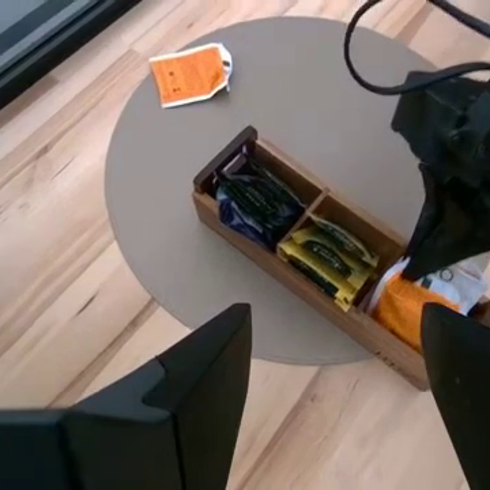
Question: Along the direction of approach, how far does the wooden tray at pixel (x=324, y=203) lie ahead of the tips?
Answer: 25.9 centimeters

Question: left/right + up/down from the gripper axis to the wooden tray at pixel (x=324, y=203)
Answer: 1.0 centimeters to the right, 3.4 centimeters down

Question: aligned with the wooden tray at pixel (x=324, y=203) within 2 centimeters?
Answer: no

